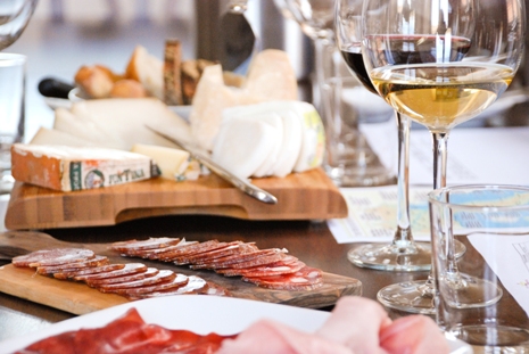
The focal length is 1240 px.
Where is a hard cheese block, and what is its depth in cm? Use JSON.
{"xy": [77, 166], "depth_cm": 109.5}
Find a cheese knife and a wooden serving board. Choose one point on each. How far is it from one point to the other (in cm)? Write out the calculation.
Cheese knife: pixel (221, 170), depth ≈ 112.0 cm
Wooden serving board: pixel (172, 203), depth ≈ 109.5 cm
Difference across the image ≈ 5.2 cm
Depth difference = 112.0 − 109.5 = 2.5 cm
Total distance = √(difference across the image² + depth difference²) = √(5.2² + 2.5²) = 5.8 cm
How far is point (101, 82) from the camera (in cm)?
152.7
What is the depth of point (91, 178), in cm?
109.9
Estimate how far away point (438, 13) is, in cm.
86.9
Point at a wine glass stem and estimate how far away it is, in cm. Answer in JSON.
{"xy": [441, 183], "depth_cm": 90.8}
